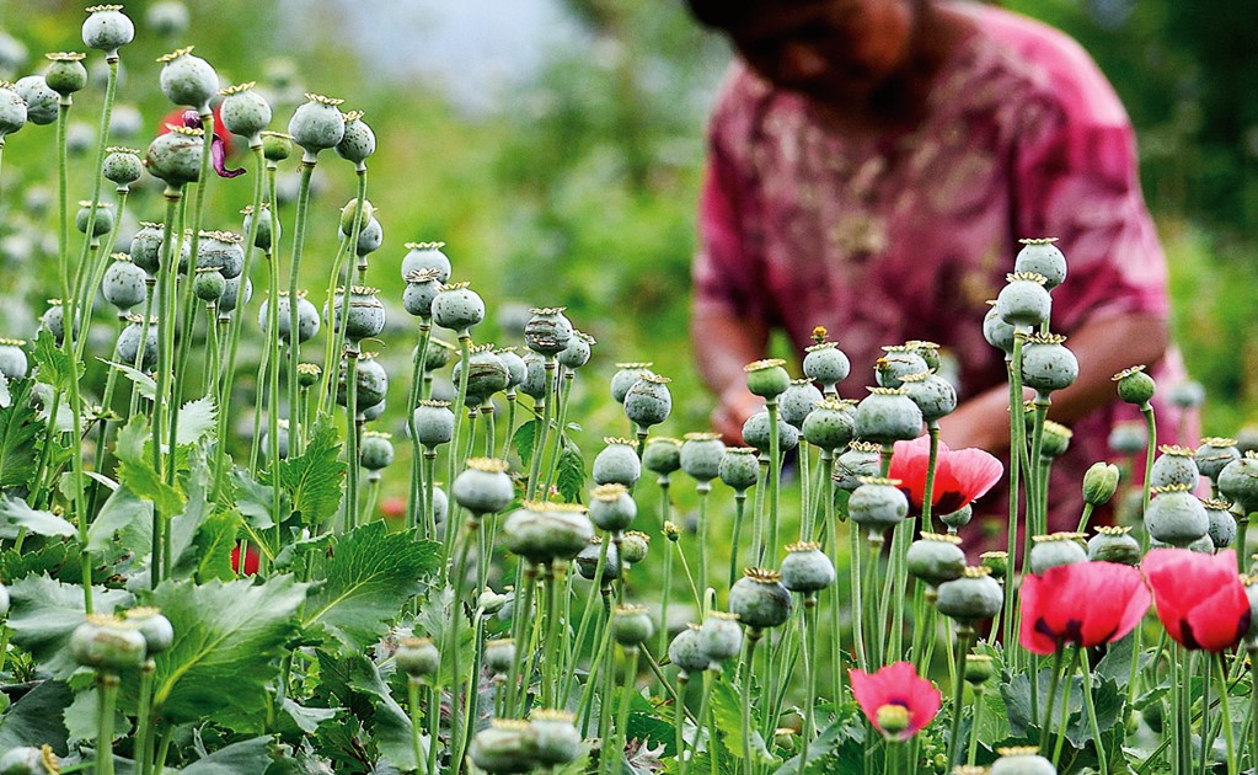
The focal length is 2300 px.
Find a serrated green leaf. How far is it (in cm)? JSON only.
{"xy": [223, 648], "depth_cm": 135.9}
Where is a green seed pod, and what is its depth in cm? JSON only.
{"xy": [107, 645], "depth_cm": 123.5}
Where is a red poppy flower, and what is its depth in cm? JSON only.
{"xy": [1081, 605], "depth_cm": 133.2}
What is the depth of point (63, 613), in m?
1.391
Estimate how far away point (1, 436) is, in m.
1.553
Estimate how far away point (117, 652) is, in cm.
123.7
